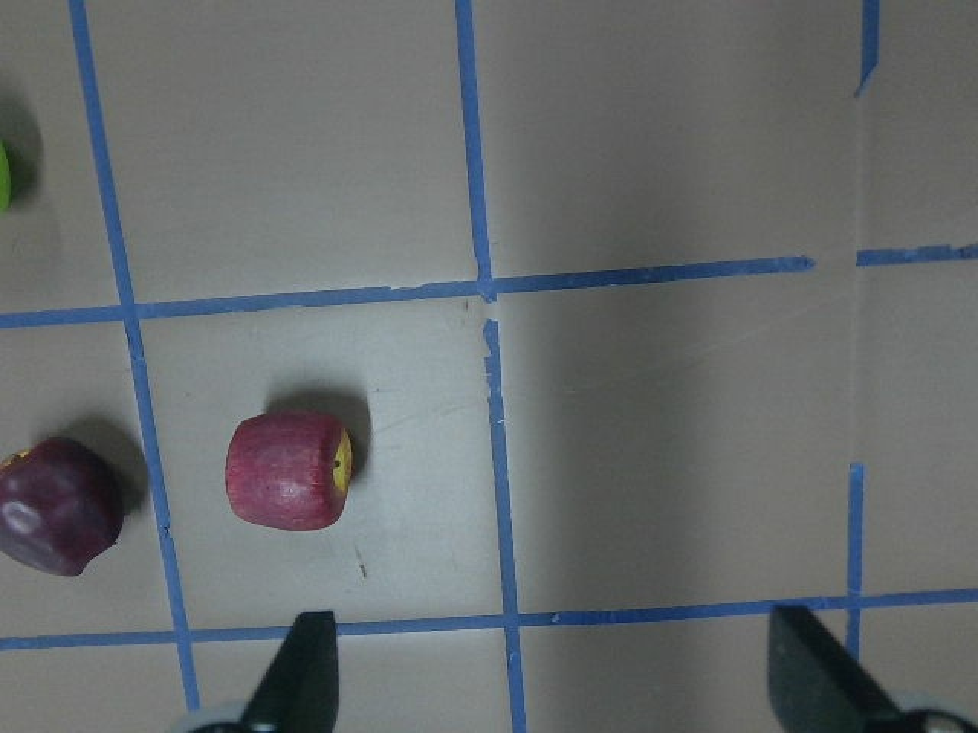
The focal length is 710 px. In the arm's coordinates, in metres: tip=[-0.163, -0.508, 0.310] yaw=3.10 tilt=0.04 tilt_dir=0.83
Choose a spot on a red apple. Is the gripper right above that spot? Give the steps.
Red apple: at (291, 458)
Where the gripper would land: (526, 387)
Gap right in the image: about -0.142 m
Gap up in the image: about -0.032 m
Image right, in the arm's axes = (cos(yaw), sin(yaw)) = (cos(3.10), sin(3.10)) = (-0.999, 0.042)
Image up, in the arm's axes = (-sin(yaw), cos(yaw)) = (-0.042, -0.999)
Move = gap right * image right + gap up * image up = -0.142 * (-0.999, 0.042) + (-0.032) * (-0.042, -0.999) = (0.143, 0.026) m
New position = tip + move = (-0.163, -0.508) + (0.143, 0.026) = (-0.020, -0.482) m
Distance to move = sqrt(0.143^2 + 0.026^2) = 0.145 m
Lined up (within 0.02 m)? 0.145 >= 0.02, so no
